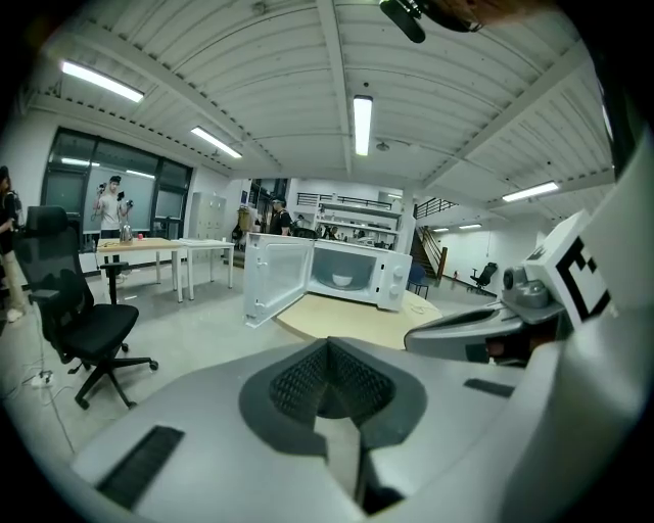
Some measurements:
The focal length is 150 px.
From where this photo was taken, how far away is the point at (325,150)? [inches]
112.8
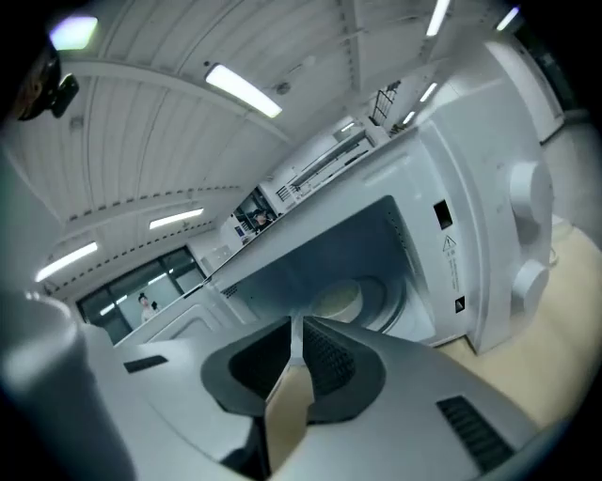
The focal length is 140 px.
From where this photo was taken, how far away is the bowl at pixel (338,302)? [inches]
9.4
